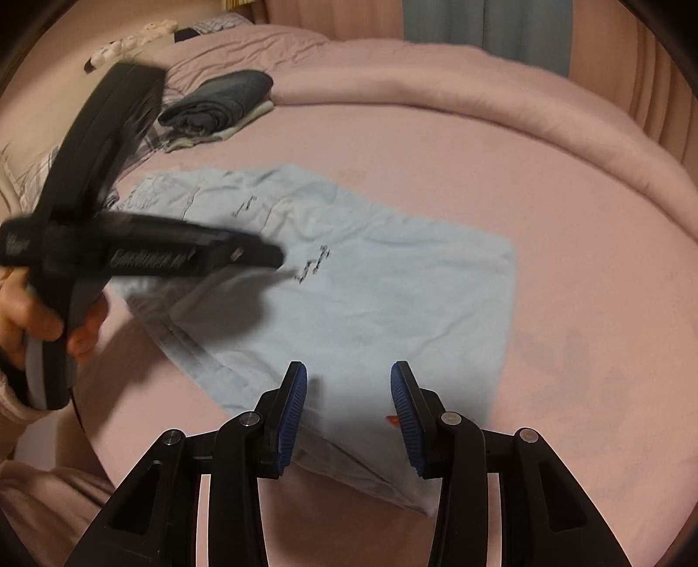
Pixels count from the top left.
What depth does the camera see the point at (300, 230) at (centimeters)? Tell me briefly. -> Its depth is about 18.9 centimetres.
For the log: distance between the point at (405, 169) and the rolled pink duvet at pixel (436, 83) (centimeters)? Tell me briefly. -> They're about 25.5 centimetres apart.
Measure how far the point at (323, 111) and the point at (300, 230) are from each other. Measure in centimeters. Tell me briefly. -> Looks like 36.1 centimetres.
